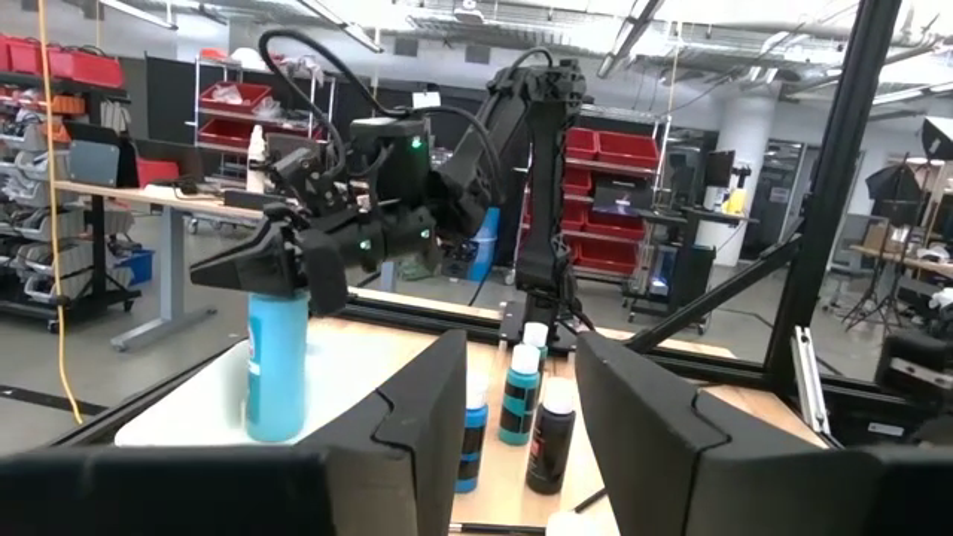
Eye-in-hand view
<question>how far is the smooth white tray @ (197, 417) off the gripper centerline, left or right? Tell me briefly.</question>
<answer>Just about 23.8 cm left.</answer>
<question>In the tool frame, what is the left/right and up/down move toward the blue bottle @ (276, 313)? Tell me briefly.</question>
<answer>The gripper should go 18.3 cm left and 11.5 cm down.</answer>
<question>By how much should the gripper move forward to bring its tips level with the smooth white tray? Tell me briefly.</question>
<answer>I'd say 22.3 cm.</answer>
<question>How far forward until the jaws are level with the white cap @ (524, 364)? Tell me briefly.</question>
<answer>It's 32.5 cm.</answer>
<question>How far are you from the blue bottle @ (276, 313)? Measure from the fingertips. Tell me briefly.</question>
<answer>Distance is 34.8 cm.</answer>
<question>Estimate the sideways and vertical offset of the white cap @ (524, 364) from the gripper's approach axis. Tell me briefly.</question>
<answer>You'd move 3.3 cm right and 19.4 cm down.</answer>
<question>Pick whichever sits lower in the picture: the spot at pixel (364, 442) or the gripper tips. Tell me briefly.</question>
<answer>In the picture, the spot at pixel (364, 442) appears lower than the gripper tips.</answer>
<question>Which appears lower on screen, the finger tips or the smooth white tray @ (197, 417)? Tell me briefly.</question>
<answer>In the 2D image, the smooth white tray @ (197, 417) appears lower than the finger tips.</answer>
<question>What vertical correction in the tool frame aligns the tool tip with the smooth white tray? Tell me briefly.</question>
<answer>Should be 18.5 cm down.</answer>
